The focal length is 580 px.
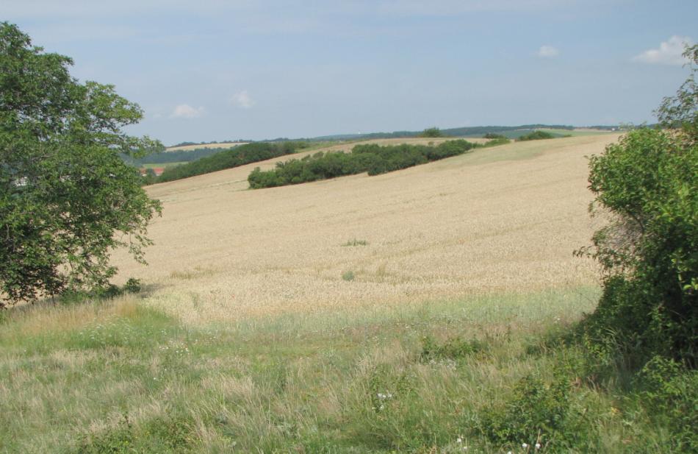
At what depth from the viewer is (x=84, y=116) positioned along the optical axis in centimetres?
1535

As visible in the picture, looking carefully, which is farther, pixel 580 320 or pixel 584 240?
pixel 584 240

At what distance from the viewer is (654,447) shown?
3744mm

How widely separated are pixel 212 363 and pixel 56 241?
312 inches

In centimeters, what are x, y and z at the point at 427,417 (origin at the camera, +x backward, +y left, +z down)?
(-443, -60, 145)

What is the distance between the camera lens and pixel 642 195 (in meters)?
5.25

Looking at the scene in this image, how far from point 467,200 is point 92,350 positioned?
2812 centimetres

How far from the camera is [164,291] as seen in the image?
16891 mm

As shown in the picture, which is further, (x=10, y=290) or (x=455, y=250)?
(x=455, y=250)

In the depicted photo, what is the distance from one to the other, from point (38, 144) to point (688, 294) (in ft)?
43.3

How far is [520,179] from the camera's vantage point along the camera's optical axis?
130ft

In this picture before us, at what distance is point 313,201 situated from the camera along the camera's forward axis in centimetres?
4500

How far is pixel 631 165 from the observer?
17.7 feet

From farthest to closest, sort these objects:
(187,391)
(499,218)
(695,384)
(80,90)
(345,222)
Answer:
1. (345,222)
2. (499,218)
3. (80,90)
4. (187,391)
5. (695,384)

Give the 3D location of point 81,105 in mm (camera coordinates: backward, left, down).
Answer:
(-15180, 6957, -3158)

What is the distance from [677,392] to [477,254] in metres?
15.6

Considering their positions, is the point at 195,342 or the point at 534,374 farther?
the point at 195,342

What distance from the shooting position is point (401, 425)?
4.36 m

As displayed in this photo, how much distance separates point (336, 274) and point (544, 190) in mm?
19443

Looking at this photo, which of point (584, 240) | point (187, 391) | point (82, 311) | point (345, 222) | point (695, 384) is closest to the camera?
point (695, 384)

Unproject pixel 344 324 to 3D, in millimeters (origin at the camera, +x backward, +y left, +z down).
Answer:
(-9492, 78, 1592)

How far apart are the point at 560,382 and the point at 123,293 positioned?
44.5 ft

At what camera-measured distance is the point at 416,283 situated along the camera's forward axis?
15797mm
